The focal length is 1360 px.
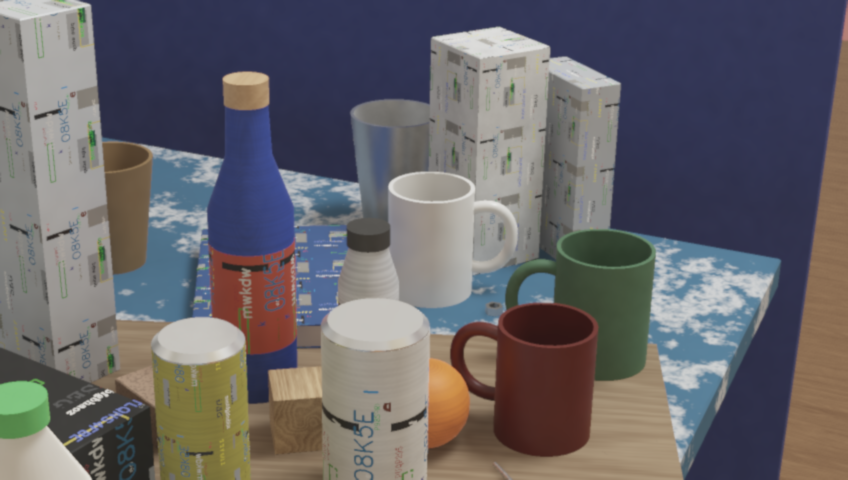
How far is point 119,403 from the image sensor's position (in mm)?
824

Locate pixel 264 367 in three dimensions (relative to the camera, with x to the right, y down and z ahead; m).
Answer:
(-0.112, 0.090, 0.960)

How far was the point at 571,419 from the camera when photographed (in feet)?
2.97

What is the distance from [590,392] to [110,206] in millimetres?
450

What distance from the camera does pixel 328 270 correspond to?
1.13 metres

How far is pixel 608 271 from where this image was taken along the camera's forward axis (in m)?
0.97

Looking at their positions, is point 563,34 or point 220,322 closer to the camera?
point 220,322

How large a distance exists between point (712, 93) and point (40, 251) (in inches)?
26.73

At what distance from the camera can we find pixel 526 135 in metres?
1.15

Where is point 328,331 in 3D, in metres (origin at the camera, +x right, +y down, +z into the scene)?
(-0.057, 0.055, 0.813)

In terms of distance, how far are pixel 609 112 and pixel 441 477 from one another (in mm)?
393

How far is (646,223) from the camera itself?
1.39 meters

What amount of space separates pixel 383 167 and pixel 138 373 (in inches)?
13.93

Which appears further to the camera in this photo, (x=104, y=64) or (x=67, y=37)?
(x=104, y=64)

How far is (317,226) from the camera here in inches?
47.84

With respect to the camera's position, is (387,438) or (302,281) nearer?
(387,438)

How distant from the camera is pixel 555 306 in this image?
0.94 metres
